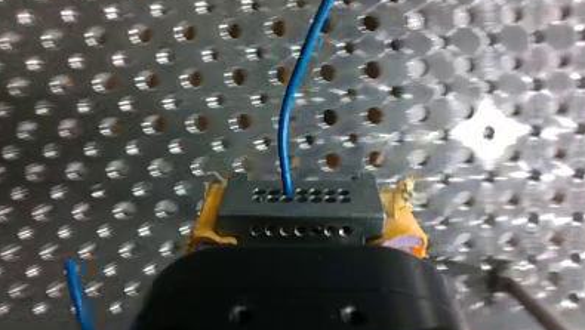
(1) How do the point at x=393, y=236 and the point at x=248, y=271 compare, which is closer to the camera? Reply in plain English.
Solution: The point at x=393, y=236 and the point at x=248, y=271 differ in depth, and the closer of them is the point at x=248, y=271.
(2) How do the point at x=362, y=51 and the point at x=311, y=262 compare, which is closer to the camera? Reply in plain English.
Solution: The point at x=362, y=51 and the point at x=311, y=262 differ in depth, and the closer of them is the point at x=311, y=262.
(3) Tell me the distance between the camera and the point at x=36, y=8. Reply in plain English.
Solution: The distance between the lens and the point at x=36, y=8 is 200 mm.
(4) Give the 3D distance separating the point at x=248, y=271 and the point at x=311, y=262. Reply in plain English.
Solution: The straight-line distance between the point at x=248, y=271 and the point at x=311, y=262 is 12 mm.
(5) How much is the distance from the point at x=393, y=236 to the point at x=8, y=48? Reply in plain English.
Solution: The straight-line distance between the point at x=393, y=236 and the point at x=8, y=48 is 192 mm.
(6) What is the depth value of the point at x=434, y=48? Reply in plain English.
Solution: Seen from the camera, the point at x=434, y=48 lies at a depth of 193 mm.
